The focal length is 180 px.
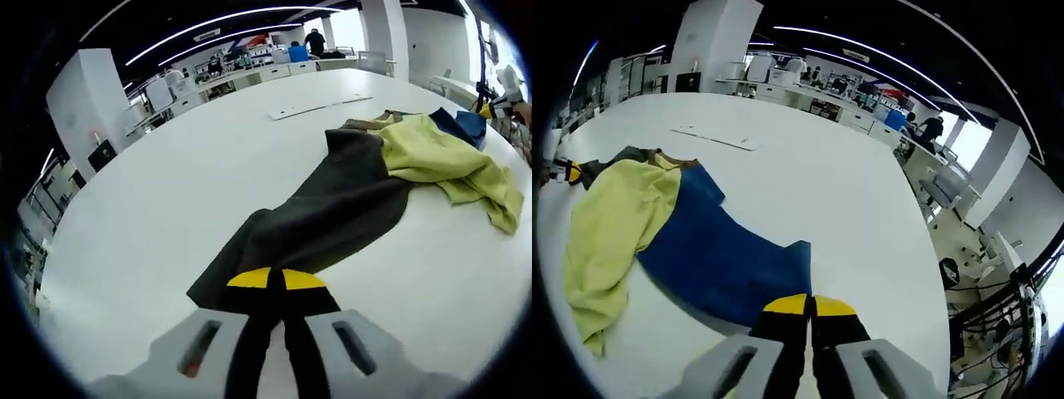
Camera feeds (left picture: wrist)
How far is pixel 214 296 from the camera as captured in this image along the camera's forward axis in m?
0.113

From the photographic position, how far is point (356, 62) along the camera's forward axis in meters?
2.020

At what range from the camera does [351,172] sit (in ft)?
0.572

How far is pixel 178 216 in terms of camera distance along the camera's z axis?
0.209 metres

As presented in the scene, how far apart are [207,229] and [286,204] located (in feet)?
0.302

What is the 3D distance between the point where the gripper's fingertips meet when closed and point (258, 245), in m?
0.018

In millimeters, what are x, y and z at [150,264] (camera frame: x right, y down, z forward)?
(-150, 84, 161)

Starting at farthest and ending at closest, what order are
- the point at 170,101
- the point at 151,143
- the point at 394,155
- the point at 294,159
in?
the point at 170,101
the point at 151,143
the point at 294,159
the point at 394,155

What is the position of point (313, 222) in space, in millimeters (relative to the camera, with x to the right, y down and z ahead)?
(32, 22, 139)

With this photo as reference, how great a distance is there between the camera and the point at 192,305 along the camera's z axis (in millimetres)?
122

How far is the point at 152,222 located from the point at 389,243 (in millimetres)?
297

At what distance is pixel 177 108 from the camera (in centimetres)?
167.4

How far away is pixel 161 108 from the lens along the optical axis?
1639 millimetres

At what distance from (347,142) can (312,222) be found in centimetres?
12.2

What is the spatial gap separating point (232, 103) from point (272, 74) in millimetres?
1758

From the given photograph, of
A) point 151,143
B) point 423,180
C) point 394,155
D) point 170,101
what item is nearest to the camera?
point 423,180

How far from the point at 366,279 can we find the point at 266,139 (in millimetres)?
261

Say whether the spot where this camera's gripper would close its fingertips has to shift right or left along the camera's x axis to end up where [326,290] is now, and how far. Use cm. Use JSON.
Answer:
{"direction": "right", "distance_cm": 3.2}

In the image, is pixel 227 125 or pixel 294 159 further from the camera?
pixel 227 125

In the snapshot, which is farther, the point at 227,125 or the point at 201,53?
the point at 201,53

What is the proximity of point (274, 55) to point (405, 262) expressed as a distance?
3.159m

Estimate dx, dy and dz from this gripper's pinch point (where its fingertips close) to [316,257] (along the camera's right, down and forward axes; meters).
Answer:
(0.036, -0.002, 0.003)

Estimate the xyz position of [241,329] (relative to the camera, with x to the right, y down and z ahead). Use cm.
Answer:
(-1.2, 5.2, 5.2)

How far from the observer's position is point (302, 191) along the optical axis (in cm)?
17.8

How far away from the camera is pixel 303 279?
9.7 cm

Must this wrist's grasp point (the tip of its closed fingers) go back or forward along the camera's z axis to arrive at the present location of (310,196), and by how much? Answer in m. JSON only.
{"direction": "forward", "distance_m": 0.044}

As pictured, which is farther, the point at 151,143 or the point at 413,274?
the point at 151,143
